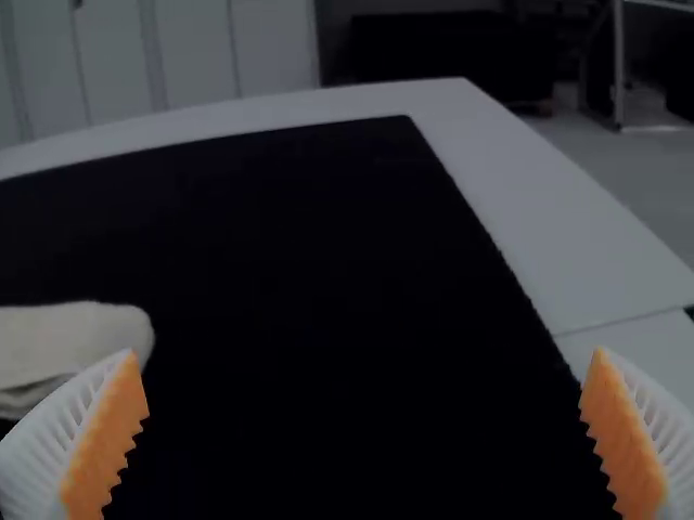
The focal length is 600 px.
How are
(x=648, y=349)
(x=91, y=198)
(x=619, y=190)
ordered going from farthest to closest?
(x=619, y=190), (x=91, y=198), (x=648, y=349)

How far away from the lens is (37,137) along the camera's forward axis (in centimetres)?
331.6

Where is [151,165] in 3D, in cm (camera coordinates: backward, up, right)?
(-77.1, 14.5, -27.9)

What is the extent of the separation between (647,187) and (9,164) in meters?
2.42

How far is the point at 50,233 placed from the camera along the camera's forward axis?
24.08 inches

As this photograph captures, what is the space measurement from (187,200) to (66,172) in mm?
287

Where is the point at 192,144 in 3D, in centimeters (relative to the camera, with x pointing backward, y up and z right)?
(-82.8, 18.3, -23.6)

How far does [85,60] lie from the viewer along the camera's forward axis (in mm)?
3114

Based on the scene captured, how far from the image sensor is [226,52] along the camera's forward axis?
320.1cm

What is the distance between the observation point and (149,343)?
43.2 cm

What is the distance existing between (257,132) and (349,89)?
27.9 centimetres

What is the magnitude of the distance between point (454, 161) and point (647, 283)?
0.32 metres

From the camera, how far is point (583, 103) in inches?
127.26

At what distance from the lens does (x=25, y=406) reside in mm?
358

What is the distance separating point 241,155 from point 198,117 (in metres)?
0.26

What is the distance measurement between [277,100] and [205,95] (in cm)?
253.0

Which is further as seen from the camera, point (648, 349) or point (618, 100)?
point (618, 100)

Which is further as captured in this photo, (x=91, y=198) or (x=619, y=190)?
(x=619, y=190)

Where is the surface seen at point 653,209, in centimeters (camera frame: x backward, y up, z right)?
(-217.0, 25.2, 122.7)

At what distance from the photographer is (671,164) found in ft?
8.49

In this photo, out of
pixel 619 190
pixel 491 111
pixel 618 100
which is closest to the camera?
pixel 491 111

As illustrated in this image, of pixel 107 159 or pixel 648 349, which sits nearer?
pixel 648 349

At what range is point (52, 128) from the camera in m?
3.31
